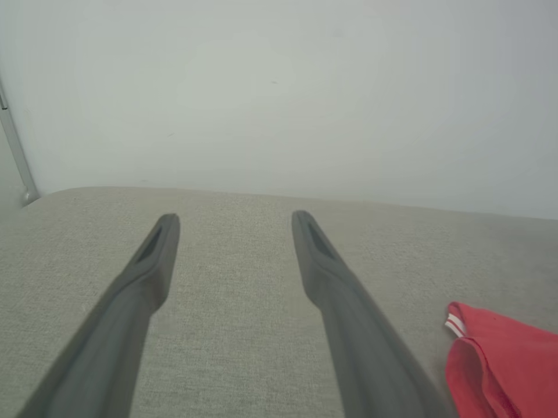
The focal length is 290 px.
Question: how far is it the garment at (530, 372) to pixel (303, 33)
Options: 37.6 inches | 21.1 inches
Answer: 21.1 inches

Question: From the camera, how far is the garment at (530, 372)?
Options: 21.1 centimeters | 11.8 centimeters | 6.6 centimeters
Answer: 21.1 centimeters

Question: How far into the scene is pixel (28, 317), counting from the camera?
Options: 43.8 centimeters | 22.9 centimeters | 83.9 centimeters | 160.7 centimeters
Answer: 22.9 centimeters

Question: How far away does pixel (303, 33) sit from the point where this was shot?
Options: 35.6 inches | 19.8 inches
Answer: 19.8 inches

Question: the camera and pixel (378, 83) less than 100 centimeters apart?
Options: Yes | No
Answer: Yes

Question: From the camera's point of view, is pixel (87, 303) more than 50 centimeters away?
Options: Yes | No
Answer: No

